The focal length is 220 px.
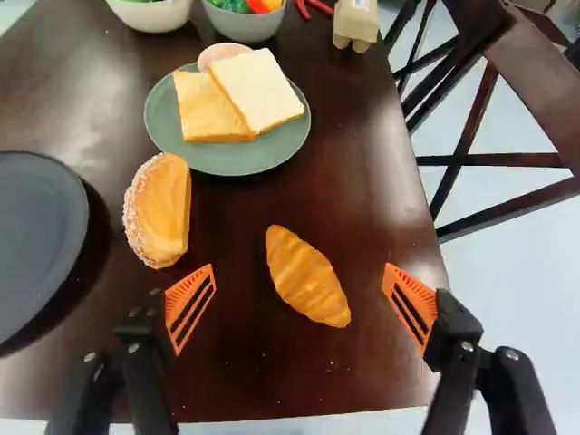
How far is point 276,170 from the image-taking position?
0.336 meters

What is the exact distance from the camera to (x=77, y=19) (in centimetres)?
40.2

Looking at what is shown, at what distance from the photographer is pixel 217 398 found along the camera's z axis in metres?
0.218

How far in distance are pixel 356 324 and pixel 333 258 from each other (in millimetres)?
85

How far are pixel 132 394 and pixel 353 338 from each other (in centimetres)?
22.7

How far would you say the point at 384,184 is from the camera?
1.160ft

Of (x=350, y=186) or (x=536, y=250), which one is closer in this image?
(x=350, y=186)

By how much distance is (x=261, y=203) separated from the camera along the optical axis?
31.0 centimetres

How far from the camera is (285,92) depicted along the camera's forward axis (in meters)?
0.341

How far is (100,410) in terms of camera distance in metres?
0.091

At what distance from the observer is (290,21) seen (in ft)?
1.612

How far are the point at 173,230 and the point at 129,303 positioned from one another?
99 millimetres

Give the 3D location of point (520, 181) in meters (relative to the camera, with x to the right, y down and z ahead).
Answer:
(1.546, -0.318, 1.468)

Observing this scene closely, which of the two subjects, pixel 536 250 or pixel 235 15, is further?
pixel 536 250

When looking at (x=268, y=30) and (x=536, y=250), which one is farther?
(x=536, y=250)

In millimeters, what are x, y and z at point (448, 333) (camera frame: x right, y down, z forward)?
(77, 54, 109)

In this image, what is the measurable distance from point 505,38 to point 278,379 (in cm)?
70.7

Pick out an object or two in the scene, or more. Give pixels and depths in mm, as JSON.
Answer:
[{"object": "croissant", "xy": [306, 277], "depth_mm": 233}, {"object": "roll", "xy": [159, 209], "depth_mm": 227}, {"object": "green plate", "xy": [217, 160], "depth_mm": 320}, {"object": "tan carton", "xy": [355, 21], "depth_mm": 425}]
